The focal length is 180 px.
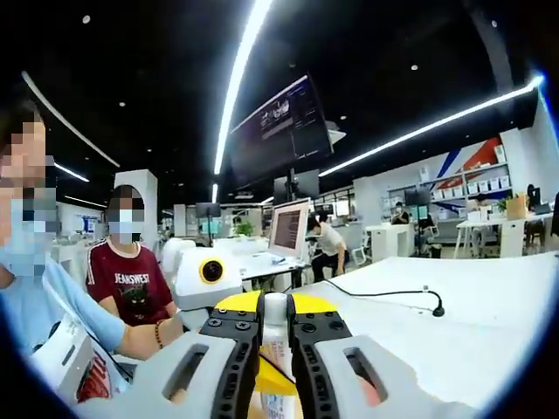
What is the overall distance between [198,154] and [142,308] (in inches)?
150.42

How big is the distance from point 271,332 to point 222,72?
2470 mm

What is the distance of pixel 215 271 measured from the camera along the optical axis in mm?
172

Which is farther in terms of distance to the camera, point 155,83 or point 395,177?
point 395,177

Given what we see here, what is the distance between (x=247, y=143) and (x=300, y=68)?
1.797 m

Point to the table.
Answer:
(489, 298)

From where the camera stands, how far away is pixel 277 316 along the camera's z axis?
101 millimetres

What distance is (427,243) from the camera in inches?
117.70

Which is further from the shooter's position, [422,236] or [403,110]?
[422,236]

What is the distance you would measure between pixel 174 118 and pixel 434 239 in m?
5.622

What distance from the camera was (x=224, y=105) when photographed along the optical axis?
2.044 meters

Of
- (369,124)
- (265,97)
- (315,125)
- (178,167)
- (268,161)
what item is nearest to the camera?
(315,125)

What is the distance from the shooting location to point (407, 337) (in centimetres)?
24.6

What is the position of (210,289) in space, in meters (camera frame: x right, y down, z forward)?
(-0.067, 0.081, 0.166)

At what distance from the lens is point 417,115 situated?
2435 mm

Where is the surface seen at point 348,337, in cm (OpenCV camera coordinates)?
(2.8, 4.9, 5.5)

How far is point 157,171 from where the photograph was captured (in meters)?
4.114

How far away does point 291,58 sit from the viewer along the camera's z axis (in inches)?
65.24
